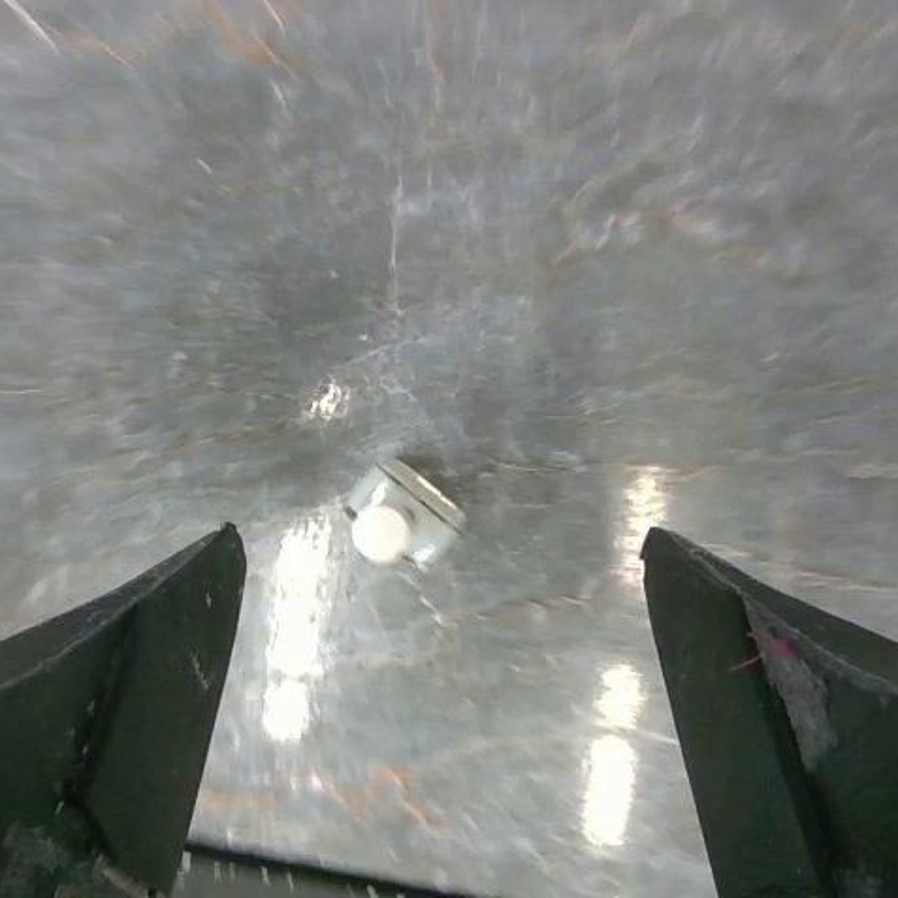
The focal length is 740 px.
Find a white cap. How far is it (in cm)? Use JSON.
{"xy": [383, 529], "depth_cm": 20.0}
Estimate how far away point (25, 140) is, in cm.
27.6
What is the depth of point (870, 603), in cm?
25.2
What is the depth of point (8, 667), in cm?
8.5
